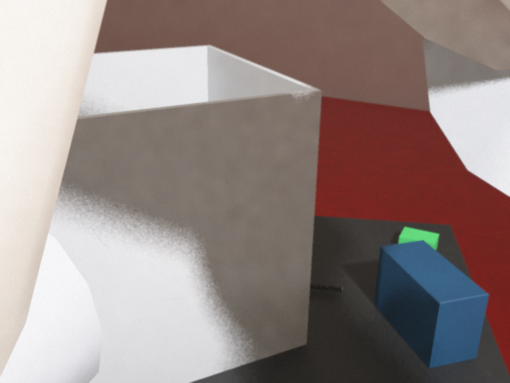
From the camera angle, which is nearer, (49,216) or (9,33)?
(9,33)

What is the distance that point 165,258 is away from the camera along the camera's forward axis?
40.9cm

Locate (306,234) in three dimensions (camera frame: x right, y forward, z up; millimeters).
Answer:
(40, 461, -33)

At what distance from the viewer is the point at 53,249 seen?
25.1cm

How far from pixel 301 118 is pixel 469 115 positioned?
0.224 metres

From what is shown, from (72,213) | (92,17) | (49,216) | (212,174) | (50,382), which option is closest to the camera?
(92,17)

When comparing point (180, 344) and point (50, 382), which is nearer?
point (50, 382)

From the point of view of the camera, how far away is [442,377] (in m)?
0.471

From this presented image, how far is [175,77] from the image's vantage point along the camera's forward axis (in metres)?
0.572

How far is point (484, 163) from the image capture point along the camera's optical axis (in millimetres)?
204

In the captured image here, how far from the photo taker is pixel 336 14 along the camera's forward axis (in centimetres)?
394.2

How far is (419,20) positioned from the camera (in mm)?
182

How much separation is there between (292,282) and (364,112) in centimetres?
347.5

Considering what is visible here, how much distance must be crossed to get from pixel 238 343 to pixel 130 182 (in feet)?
0.560

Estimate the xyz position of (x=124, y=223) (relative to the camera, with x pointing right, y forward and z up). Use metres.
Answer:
(-0.085, 0.385, -0.020)

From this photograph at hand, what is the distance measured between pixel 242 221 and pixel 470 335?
0.212 m

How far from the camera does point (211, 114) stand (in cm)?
38.6
